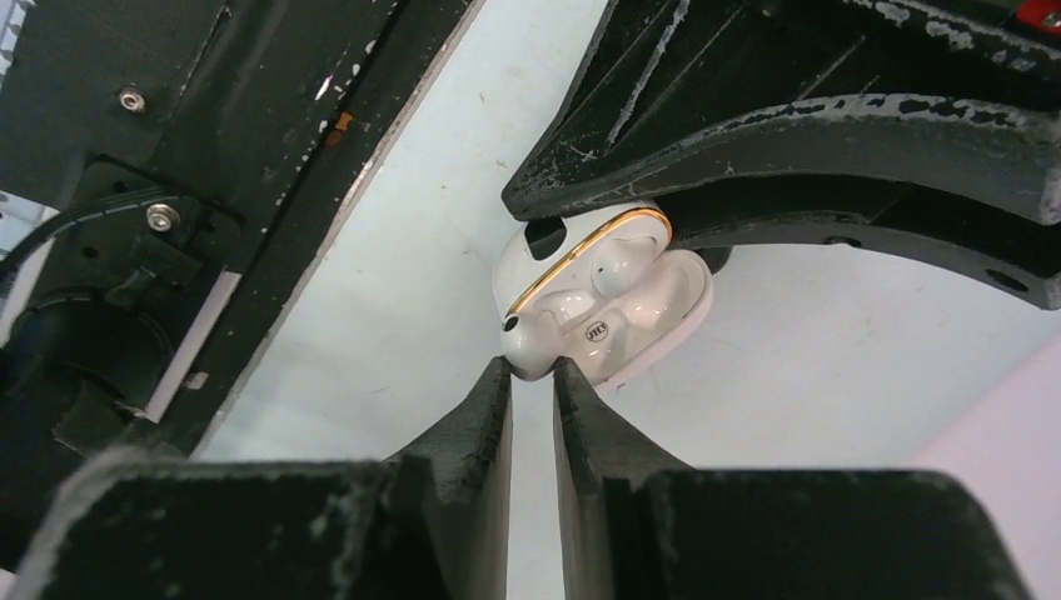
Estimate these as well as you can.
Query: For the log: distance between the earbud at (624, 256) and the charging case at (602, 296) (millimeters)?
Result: 12
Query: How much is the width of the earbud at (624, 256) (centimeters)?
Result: 1.4
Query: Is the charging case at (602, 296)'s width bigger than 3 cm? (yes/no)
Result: yes
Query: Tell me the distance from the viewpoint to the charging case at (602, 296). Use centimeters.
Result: 13.9
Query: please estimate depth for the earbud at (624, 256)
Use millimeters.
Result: 135
